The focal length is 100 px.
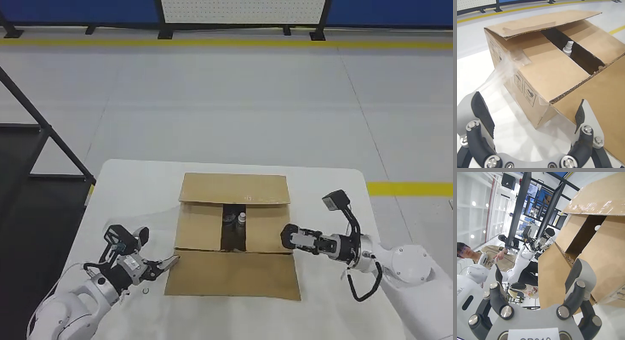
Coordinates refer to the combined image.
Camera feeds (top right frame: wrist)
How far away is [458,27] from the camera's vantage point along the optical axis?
1564 mm

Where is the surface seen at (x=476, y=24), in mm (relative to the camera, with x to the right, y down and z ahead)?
(-1094, -1026, 1697)

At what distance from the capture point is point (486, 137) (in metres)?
0.071

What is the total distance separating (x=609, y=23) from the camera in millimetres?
2709

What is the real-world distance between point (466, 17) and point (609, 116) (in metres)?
2.497

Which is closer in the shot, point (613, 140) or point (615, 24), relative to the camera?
point (613, 140)

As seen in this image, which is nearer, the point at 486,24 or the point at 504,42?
the point at 504,42

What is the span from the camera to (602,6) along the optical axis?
11.826 ft

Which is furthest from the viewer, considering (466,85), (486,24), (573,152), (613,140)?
(486,24)

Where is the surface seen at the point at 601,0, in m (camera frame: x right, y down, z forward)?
(2.346, -3.245, 4.194)

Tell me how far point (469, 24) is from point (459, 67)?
185.5cm

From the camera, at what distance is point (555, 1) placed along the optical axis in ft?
9.557

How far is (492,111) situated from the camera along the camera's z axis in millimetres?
282

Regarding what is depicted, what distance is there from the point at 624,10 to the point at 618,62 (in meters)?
5.615

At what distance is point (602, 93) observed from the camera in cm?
17.0

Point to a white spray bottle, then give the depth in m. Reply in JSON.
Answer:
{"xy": [569, 47], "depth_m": 0.280}

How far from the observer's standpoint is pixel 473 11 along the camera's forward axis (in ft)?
5.984

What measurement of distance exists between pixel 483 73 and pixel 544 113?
30.0 cm
